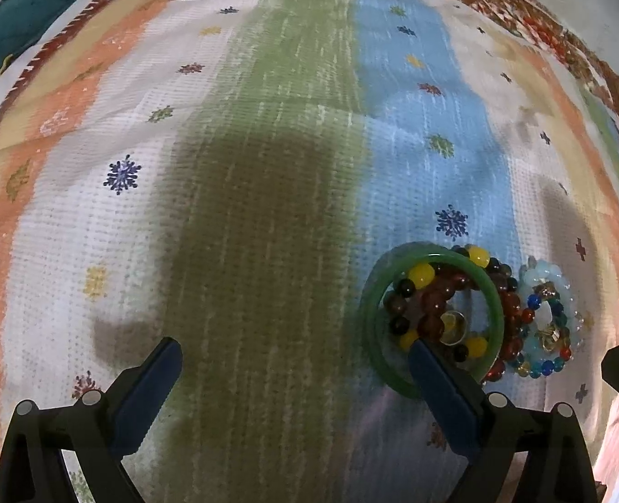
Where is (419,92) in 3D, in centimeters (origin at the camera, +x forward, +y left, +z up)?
(17.9, -8.5, 12.3)

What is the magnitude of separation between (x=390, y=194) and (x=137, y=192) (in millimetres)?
134

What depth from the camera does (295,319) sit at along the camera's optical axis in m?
0.120

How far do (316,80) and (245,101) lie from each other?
0.179 feet

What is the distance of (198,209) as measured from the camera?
0.126m

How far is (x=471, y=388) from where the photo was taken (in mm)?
70

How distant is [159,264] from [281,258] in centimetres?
5.7

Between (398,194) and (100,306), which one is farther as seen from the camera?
(398,194)

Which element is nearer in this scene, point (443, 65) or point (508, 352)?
point (508, 352)

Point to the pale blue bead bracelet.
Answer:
(557, 281)

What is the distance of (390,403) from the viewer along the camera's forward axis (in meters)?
0.113

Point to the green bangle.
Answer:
(370, 327)

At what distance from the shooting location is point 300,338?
117mm

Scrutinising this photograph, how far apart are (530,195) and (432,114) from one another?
3.75 inches

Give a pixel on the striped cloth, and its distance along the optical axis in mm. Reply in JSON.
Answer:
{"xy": [244, 189], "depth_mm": 133}

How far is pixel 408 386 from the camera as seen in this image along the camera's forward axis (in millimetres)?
113

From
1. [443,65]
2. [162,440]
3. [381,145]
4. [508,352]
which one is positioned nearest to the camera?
[162,440]

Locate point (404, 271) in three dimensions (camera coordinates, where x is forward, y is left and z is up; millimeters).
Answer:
(133, -47, -9)

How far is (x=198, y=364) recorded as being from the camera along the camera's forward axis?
10.6cm

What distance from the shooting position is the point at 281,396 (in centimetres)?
10.7
